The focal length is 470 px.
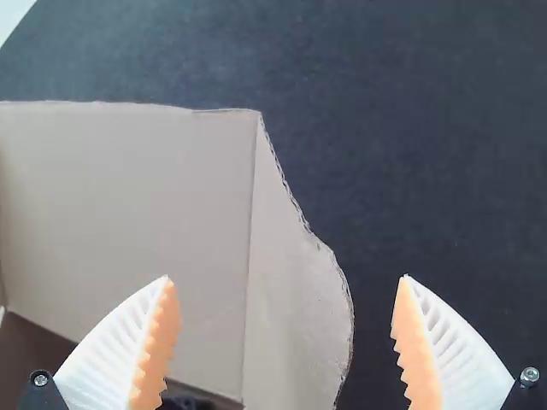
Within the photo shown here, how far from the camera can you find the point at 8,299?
256 mm

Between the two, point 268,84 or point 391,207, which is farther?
point 268,84

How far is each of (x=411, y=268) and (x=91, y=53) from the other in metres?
0.464

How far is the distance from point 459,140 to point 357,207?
10.7 cm

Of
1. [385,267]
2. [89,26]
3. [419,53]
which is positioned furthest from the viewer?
[89,26]

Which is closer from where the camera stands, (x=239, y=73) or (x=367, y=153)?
(x=367, y=153)

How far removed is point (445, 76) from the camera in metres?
0.396

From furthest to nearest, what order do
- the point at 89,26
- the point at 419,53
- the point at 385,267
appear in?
the point at 89,26
the point at 419,53
the point at 385,267

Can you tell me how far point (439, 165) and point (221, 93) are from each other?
8.36 inches

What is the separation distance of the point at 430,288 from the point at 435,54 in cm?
24.0

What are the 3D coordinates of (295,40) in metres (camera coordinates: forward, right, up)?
(0.455, 0.016, 0.179)

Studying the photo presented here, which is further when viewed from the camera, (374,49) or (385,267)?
(374,49)

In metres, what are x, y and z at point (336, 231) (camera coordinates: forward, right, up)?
(0.339, 0.041, -0.011)

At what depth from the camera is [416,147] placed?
14.29 inches

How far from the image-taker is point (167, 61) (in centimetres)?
47.8

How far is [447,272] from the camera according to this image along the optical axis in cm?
30.7

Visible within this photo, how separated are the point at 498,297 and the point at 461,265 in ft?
0.123

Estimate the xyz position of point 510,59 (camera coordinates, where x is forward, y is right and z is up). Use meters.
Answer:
(0.396, 0.233, 0.158)

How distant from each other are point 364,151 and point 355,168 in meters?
0.018

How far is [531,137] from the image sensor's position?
34.8 centimetres

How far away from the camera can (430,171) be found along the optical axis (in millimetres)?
349

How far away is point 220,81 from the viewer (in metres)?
0.442

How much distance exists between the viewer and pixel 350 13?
0.465m
